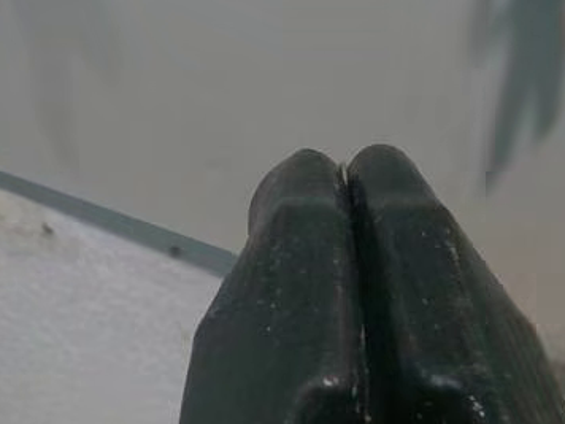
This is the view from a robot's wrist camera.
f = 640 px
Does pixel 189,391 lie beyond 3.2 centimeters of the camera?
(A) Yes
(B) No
A
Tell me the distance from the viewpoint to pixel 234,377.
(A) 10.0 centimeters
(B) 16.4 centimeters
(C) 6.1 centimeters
C
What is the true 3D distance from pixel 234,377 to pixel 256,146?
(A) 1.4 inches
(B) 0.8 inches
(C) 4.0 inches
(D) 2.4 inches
C
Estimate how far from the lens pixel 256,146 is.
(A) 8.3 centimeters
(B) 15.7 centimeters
B
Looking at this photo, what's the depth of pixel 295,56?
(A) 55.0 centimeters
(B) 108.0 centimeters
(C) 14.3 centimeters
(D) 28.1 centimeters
C
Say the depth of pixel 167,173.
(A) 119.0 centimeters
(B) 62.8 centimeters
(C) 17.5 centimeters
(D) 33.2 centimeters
C
